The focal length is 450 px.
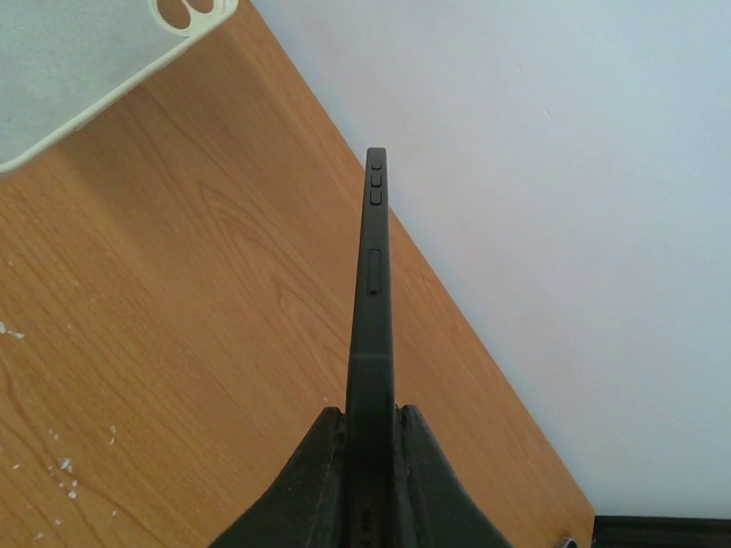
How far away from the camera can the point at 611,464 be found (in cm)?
54.7

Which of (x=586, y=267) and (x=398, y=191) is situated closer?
(x=586, y=267)

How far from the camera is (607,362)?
48.2 centimetres

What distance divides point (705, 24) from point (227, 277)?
0.391 m

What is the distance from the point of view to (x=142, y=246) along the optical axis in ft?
1.009

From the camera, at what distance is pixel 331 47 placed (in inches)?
18.26

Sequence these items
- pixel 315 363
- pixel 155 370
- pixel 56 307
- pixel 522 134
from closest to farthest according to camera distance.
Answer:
pixel 56 307 → pixel 155 370 → pixel 315 363 → pixel 522 134

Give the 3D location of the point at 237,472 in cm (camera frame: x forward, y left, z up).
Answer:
(29.7, 8.6, -13.4)

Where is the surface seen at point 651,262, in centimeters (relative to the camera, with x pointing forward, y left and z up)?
(40.8, -26.4, 0.9)

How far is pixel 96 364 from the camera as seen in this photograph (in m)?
0.264

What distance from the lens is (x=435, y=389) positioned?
1.499 ft

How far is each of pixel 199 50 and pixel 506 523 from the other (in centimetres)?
55.3

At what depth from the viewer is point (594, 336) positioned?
1.555ft

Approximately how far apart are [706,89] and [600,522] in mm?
538

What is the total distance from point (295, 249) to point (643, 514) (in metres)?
0.554

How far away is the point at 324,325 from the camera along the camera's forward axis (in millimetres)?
391

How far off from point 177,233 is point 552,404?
469 mm

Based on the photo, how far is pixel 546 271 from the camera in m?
0.465

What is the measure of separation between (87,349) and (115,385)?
0.027 m

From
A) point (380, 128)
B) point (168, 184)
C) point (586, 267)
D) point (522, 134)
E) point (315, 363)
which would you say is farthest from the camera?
point (380, 128)

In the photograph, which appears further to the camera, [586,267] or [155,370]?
[586,267]

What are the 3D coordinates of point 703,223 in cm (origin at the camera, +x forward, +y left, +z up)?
(37.3, -28.5, 4.1)

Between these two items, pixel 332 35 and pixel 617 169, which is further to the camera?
pixel 332 35
